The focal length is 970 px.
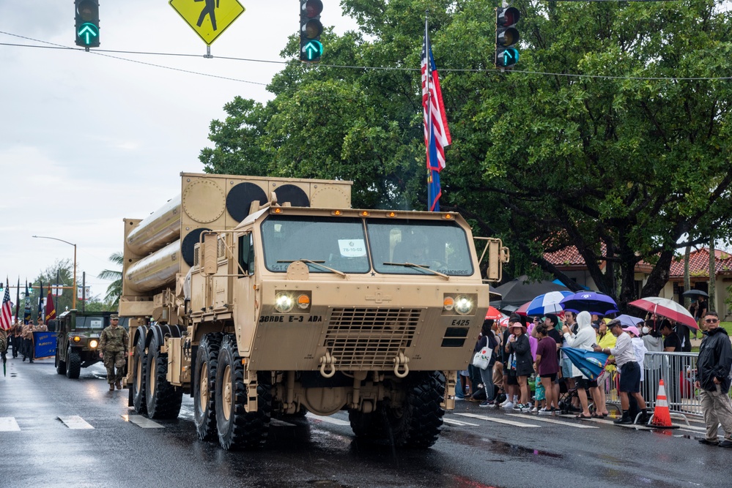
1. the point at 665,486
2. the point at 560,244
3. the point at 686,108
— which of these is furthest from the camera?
the point at 560,244

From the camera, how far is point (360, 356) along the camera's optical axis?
10820 millimetres

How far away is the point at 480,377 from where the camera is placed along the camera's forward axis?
69.1ft

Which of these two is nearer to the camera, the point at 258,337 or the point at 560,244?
the point at 258,337

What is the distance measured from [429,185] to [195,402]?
9.60 meters

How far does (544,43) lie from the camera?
27828 mm

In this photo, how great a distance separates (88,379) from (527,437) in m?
18.7

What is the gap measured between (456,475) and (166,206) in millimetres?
7520

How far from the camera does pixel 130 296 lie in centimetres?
1861

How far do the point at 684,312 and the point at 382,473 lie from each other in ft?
32.0

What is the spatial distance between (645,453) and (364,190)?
1920 centimetres

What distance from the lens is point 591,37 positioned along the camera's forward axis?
26125mm

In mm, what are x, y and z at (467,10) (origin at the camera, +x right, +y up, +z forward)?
(2926, 6716, 27766)

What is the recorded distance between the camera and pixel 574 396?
1745 centimetres

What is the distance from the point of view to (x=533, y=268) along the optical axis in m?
30.5

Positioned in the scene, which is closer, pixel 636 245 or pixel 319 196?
pixel 319 196

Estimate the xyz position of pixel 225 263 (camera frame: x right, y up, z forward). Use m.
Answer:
(-1.72, -0.23, 11.82)

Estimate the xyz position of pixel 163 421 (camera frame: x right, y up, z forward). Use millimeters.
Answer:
(-3209, -2815, 15281)

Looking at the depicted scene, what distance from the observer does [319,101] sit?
93.4ft

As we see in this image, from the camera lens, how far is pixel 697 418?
16125 mm

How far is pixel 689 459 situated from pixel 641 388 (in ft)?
18.6

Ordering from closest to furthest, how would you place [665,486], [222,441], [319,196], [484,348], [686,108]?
1. [665,486]
2. [222,441]
3. [319,196]
4. [484,348]
5. [686,108]
